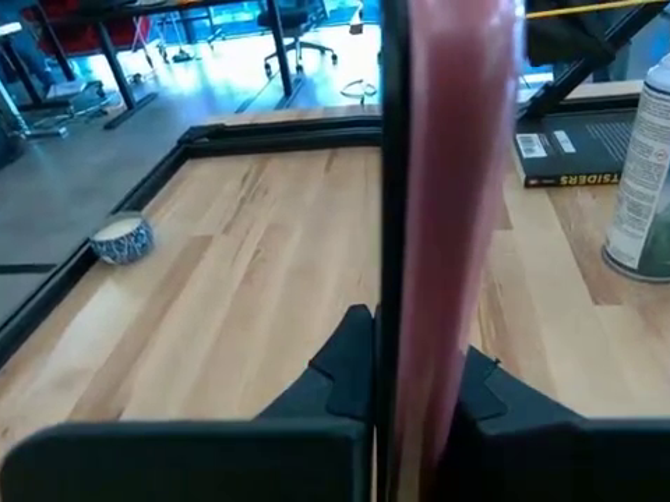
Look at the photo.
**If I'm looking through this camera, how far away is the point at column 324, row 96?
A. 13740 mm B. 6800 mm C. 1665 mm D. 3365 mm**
D. 3365 mm

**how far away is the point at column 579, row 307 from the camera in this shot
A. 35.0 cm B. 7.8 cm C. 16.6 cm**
A. 35.0 cm

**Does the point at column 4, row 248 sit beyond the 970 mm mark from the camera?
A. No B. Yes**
B. Yes

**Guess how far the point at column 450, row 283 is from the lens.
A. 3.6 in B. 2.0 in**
B. 2.0 in

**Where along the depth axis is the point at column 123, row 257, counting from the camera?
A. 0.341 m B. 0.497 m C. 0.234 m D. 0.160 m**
B. 0.497 m

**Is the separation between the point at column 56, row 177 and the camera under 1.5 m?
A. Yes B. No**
B. No

